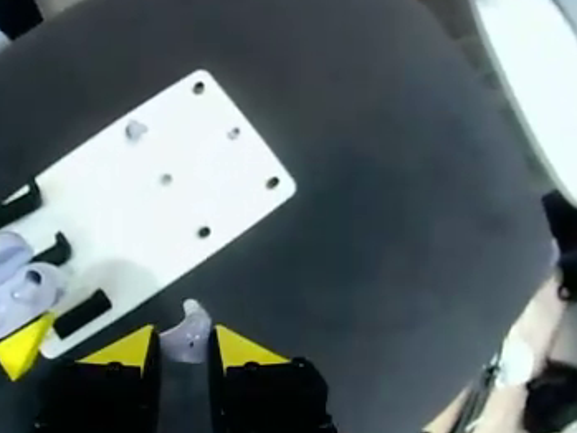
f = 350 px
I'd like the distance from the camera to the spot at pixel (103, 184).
29.1cm

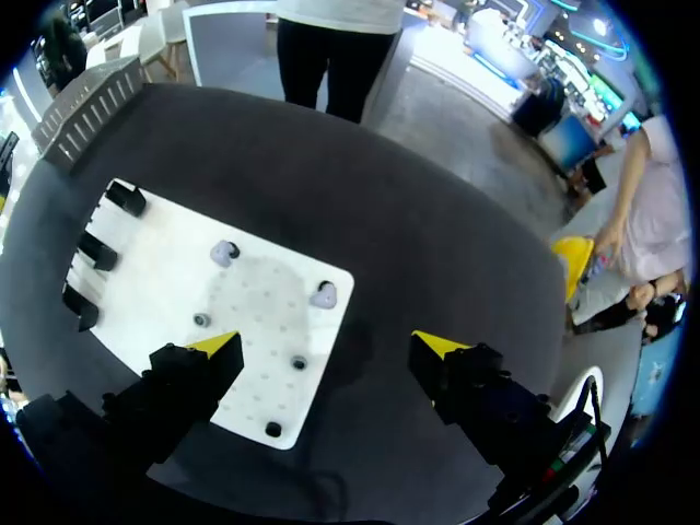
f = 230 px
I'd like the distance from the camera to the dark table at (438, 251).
20.9cm

